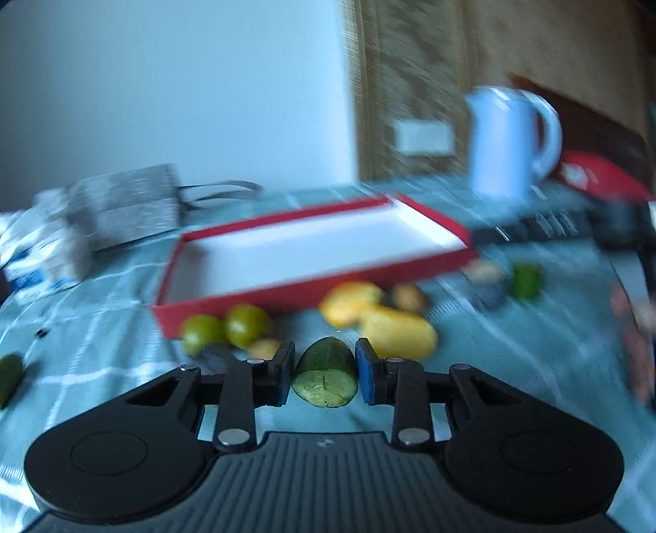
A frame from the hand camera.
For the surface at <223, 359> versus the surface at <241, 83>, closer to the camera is the surface at <223, 359>.
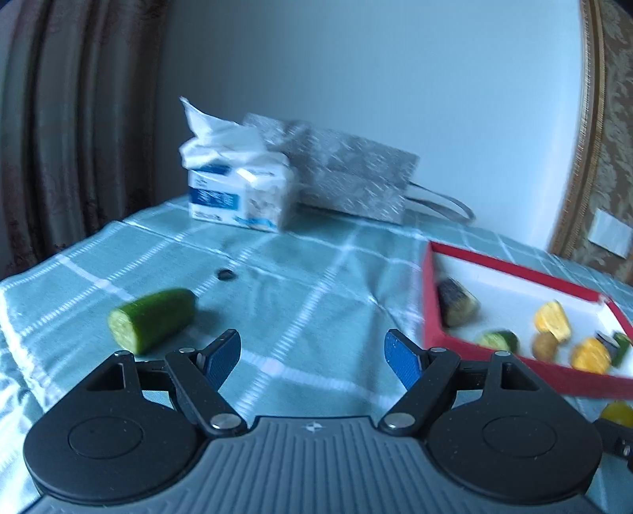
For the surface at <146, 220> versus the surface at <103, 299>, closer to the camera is the surface at <103, 299>.
